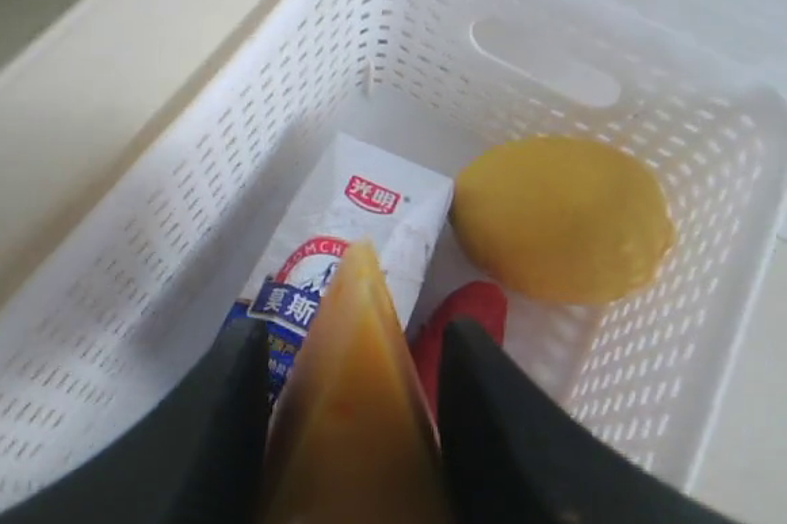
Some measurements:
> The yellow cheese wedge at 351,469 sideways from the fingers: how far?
0.2 cm to the left
